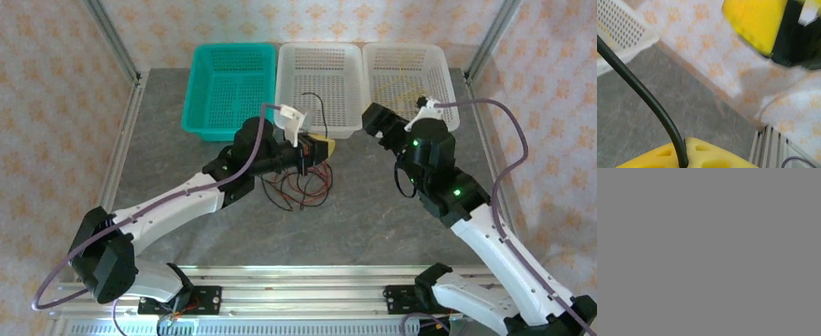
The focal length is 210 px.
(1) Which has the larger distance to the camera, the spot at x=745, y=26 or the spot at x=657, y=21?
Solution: The spot at x=657, y=21
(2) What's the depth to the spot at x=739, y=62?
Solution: 66.0 centimeters
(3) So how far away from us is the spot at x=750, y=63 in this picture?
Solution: 65.0 centimeters
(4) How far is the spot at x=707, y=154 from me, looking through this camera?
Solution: 7.6 centimeters
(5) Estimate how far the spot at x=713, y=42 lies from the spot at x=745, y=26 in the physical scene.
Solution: 47.0 centimeters
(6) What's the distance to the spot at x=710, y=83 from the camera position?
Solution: 71.2 centimeters
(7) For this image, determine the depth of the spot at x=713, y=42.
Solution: 65.8 centimeters
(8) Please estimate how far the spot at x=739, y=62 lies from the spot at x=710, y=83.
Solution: 12.1 centimeters
